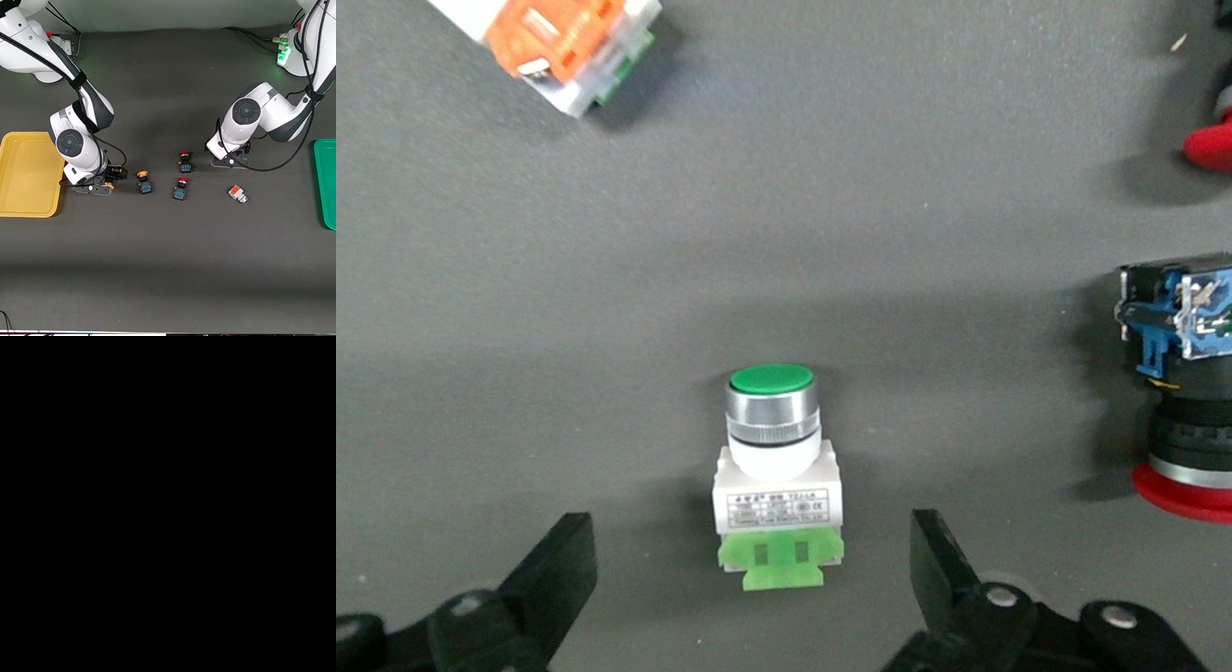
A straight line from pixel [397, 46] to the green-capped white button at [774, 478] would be 157 millimeters long.
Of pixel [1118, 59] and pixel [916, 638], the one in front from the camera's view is pixel [916, 638].
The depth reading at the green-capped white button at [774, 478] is 155 millimeters.
